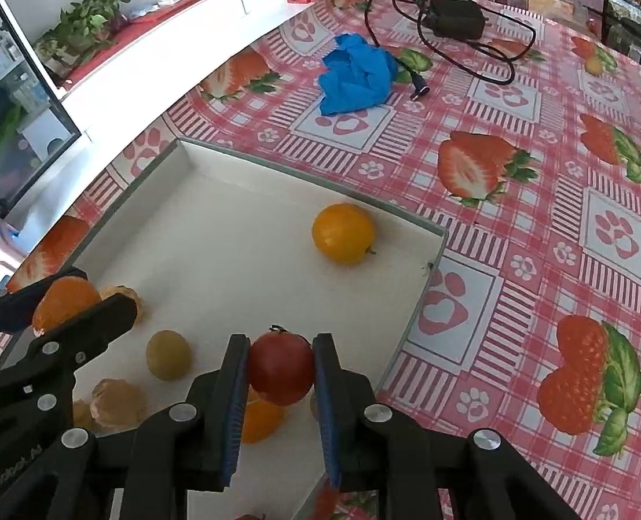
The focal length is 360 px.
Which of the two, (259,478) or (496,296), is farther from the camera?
(496,296)

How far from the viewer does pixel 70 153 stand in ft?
3.922

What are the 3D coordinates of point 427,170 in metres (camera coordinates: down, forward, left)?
(-0.066, 0.253, -0.081)

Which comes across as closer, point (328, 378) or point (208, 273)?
point (328, 378)

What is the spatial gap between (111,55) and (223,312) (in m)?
1.474

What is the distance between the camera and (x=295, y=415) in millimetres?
173

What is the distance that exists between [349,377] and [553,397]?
151 millimetres

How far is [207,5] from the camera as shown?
1.374 metres

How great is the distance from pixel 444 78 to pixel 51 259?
39.6 centimetres

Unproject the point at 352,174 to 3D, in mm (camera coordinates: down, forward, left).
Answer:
(-63, 259, -25)

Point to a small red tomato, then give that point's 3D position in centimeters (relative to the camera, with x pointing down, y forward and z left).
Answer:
[281,367], at (3.3, 10.4, 1.1)

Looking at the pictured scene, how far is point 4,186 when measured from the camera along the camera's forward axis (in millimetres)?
997

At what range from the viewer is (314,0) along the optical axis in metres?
1.751

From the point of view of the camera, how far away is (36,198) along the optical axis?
112.1cm

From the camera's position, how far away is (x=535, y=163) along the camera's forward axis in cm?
24.8

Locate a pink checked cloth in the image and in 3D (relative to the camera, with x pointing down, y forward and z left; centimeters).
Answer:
(539, 298), at (2.4, 19.4, -13.8)

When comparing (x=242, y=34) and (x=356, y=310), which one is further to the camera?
(x=242, y=34)

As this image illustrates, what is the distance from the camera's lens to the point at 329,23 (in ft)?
1.263

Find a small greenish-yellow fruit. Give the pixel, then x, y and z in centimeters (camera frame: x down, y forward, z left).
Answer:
(168, 354), at (5.1, 17.2, 7.9)

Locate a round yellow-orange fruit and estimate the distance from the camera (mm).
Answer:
[343,232], 197 mm

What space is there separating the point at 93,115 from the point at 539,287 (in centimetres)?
161.4
